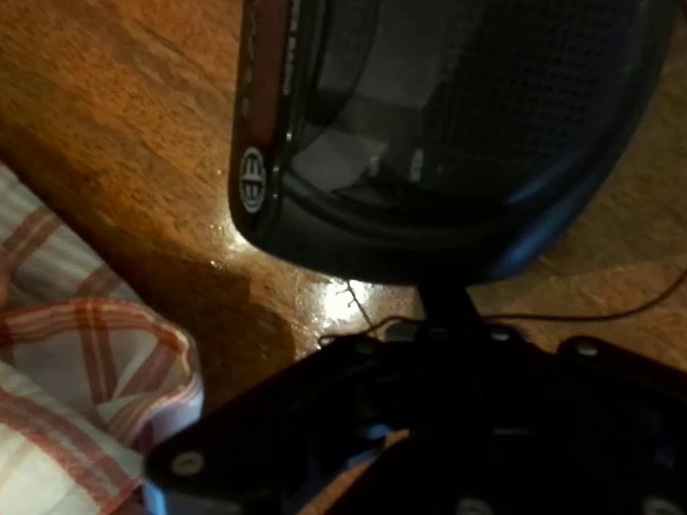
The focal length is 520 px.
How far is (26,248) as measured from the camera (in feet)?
0.578

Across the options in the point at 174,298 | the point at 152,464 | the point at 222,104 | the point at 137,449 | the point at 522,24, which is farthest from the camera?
the point at 174,298

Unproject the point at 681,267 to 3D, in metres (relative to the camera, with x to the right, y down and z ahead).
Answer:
(0.110, 0.003, 0.172)

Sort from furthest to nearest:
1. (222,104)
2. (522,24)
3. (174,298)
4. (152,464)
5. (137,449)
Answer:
(174,298), (222,104), (137,449), (522,24), (152,464)

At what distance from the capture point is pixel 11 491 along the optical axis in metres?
0.129

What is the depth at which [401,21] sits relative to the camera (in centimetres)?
11.9

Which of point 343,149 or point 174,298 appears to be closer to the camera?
point 343,149

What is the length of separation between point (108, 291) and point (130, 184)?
3.9cm

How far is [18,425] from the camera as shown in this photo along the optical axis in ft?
0.430

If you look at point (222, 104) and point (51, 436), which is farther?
point (222, 104)

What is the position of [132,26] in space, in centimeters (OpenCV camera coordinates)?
(-6.8, -7.5, 17.0)

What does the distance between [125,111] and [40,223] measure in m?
0.048

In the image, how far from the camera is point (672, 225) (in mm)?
168

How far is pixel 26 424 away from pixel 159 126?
100mm

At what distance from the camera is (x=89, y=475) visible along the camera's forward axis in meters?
0.130

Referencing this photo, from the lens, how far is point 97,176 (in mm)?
187

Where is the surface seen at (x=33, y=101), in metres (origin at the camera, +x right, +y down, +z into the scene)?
(-0.107, -0.054, 0.181)

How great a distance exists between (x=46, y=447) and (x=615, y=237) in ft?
0.577

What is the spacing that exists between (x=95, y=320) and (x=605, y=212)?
16.9cm

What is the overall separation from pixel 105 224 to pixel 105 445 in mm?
87

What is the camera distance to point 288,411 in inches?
3.86

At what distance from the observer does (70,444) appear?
13.2cm

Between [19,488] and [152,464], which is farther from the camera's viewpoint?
[19,488]
